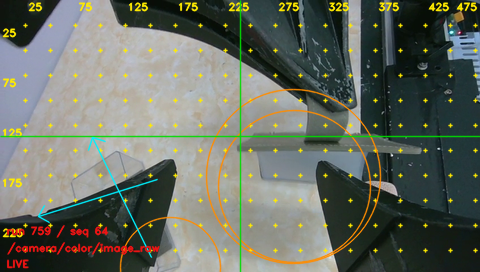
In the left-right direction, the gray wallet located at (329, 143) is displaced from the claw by 48 millimetres right.
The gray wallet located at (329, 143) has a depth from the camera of 139 millimetres.
